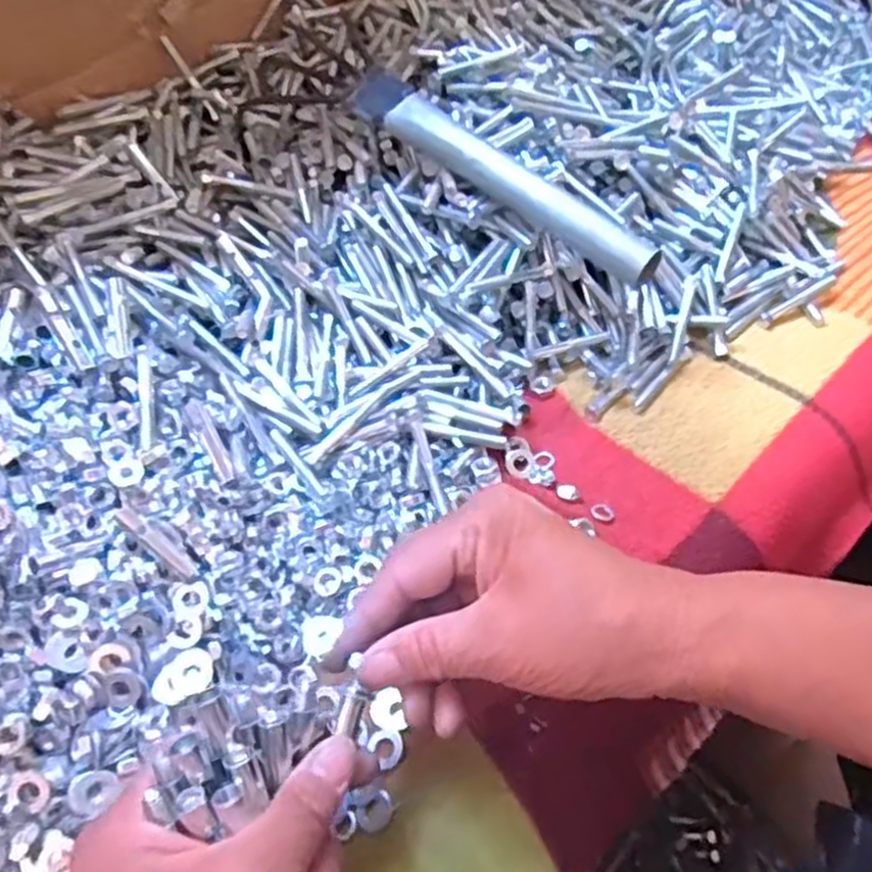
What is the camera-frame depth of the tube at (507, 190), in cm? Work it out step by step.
Edges: (361, 85), (652, 274)
Physical span across the view ≈ 19.7 cm
Apparent span = √((652 - 361)² + (274 - 85)²) = 347 px
Focal length ≈ 780 px
Depth = focal length · physical span / apparent span = 780 · 19.7 / 347 = 44.3 cm
